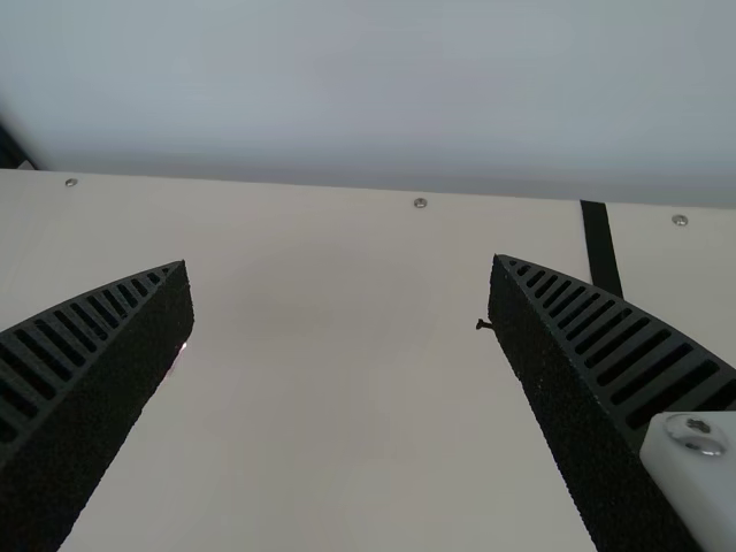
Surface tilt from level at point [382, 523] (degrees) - 0°
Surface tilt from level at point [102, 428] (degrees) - 84°
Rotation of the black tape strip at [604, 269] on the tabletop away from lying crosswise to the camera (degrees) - 81°
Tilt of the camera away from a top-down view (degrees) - 38°
